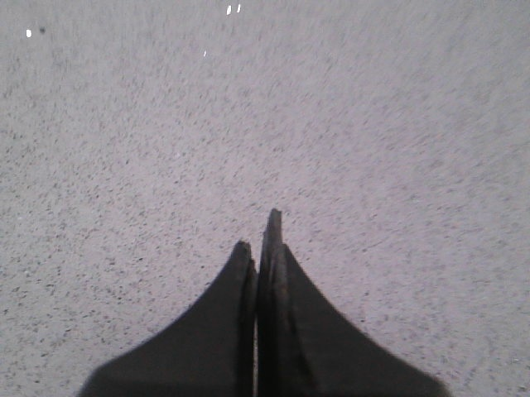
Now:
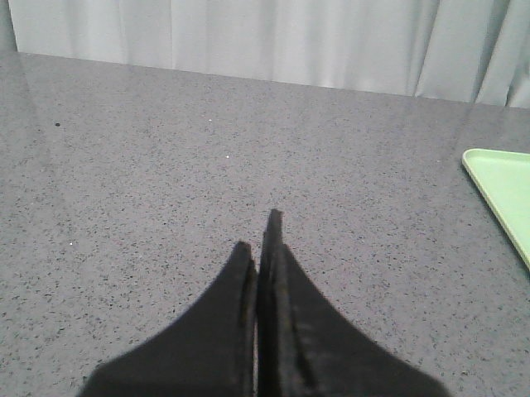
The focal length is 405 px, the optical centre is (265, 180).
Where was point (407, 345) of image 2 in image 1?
[461, 352]
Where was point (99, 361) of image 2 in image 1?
hidden
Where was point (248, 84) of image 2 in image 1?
out of view
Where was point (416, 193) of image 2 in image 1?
[491, 125]
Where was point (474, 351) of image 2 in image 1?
out of view
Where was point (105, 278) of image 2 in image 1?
[112, 261]
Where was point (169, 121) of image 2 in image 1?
[176, 21]
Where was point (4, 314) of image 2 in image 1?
[6, 312]
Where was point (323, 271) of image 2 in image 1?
[365, 248]
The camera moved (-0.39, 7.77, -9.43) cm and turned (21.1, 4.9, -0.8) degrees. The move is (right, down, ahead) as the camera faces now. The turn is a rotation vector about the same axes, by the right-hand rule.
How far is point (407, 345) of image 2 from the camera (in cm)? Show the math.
Same point in image 1: (461, 352)
Lens distortion: small
Without the rotation = (461, 352) rotated by (-21.1, -4.9, 0.8) degrees = (462, 562)
Disparity in y = 562 − 345 = 217 px
Pixels from centre = 562 − 180 = 382 px
Depth = (focal length × move down − pixels from centre × move ahead) ÷ disparity = (405 × 7.77 − 382 × (-9.43)) ÷ 217 = (3146.85 − (-3602.26)) ÷ 217 = 6749.11 ÷ 217 = 31.1 cm
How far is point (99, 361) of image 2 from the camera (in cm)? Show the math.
Same point in image 1: hidden, so can't triangulate
Depth by eye ≈ 28.3 cm
